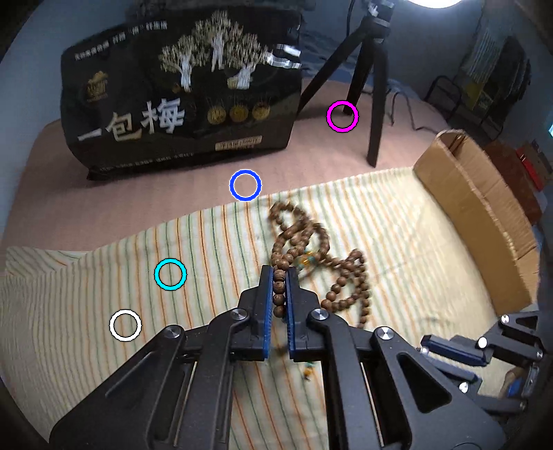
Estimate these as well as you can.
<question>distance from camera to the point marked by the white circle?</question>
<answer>110 mm.</answer>
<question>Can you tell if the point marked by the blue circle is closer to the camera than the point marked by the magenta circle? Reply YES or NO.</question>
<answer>YES.</answer>
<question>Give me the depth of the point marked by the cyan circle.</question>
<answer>137 mm.</answer>
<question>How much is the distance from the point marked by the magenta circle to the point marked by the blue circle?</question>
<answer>207 mm.</answer>
